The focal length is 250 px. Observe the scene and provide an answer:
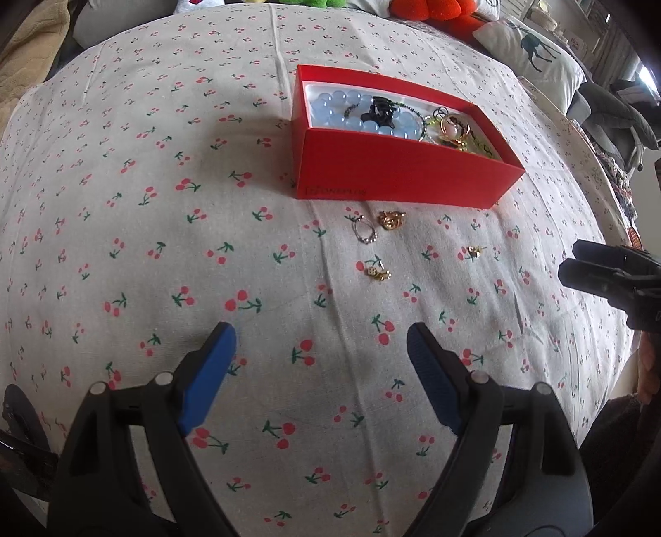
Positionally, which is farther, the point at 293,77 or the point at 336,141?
the point at 293,77

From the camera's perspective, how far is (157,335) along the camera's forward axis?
0.109 metres

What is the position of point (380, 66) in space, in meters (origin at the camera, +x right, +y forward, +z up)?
(0.081, 0.261, 0.259)

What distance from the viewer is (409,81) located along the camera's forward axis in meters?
0.263

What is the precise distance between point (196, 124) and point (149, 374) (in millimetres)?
184

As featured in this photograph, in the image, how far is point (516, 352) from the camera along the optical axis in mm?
132

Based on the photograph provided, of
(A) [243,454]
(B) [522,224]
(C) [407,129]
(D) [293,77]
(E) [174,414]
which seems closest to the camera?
(E) [174,414]

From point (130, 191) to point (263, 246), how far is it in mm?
108

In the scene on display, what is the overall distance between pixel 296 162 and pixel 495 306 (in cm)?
17.1

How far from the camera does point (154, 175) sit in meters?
0.143

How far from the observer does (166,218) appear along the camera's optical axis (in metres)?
0.132

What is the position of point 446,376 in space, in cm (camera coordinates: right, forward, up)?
(4.3, 7.2, -4.0)

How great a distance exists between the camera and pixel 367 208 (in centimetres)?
16.8

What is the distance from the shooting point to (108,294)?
0.110m

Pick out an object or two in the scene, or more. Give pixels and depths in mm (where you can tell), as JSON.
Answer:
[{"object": "red jewelry box", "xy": [396, 177], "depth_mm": 150}, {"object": "gold ring", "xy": [391, 218]}, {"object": "blue bead bracelet", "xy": [351, 113]}, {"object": "silver ring", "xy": [364, 231]}]

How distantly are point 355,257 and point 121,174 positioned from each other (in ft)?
0.595

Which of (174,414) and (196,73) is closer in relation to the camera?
(174,414)

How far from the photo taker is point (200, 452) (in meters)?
0.087
